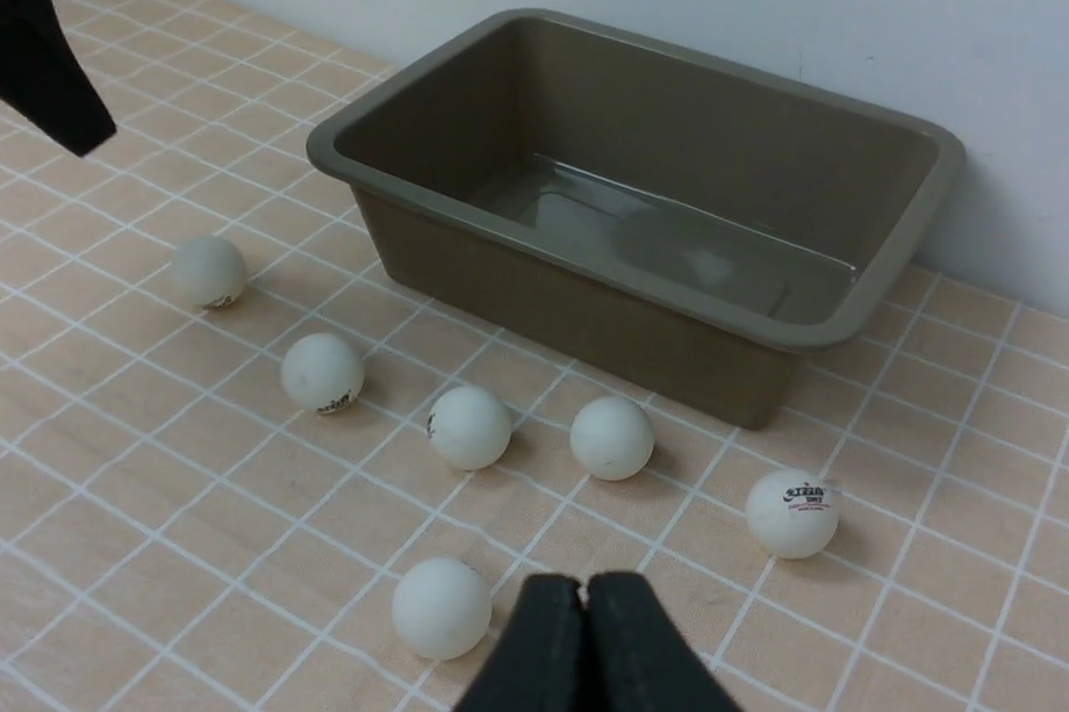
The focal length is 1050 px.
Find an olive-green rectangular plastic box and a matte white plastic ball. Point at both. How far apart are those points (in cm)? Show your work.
Olive-green rectangular plastic box: pixel (660, 206), depth ≈ 68.5 cm
Matte white plastic ball: pixel (443, 595), depth ≈ 41.4 cm
Gap in the image plane ≈ 22.8 cm
Depth gap = 68.5 - 41.4 = 27.1 cm
Straight-line distance = sqrt(gap in the image plane^2 + depth gap^2) = sqrt(22.8^2 + 27.1^2) = 35.4 cm
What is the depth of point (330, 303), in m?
0.599
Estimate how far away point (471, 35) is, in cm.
65.6
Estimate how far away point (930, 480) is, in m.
0.517
